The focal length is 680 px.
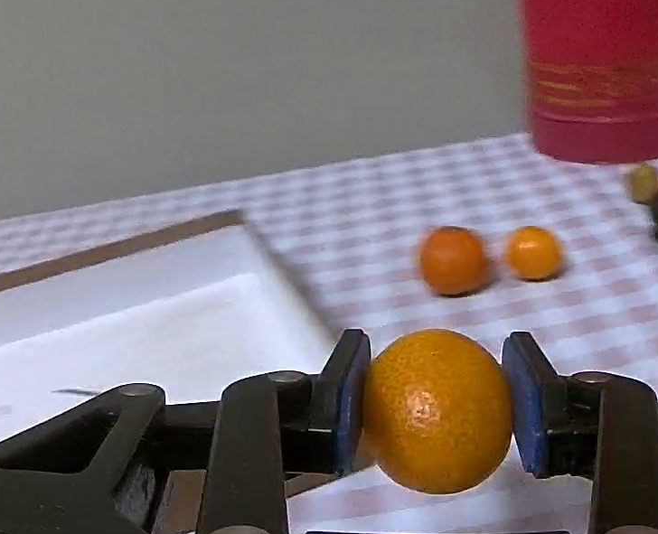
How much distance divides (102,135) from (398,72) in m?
0.305

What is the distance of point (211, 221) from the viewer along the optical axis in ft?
1.392

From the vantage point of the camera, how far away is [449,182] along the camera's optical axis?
0.526m

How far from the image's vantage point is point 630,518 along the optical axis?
0.066 meters

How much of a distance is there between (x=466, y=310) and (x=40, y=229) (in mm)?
426

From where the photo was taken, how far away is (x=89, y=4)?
60.0 centimetres

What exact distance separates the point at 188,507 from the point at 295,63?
478 mm

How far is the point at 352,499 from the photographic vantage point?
0.829 ft

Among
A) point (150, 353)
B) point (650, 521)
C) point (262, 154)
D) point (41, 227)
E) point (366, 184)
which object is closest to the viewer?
point (650, 521)

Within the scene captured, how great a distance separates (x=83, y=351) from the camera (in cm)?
38.4

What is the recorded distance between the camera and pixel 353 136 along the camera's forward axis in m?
0.651

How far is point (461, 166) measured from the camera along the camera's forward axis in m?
0.555

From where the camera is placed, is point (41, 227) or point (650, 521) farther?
point (41, 227)

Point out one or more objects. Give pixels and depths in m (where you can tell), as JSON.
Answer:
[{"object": "small brownish fruit", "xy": [641, 181]}, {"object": "brown box", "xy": [14, 355], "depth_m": 0.387}]

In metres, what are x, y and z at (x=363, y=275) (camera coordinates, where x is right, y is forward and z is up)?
(0.021, 0.418, -0.005)

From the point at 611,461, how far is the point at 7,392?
0.355 meters

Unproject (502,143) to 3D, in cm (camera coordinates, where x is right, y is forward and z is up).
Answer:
(15.5, 58.9, 11.1)
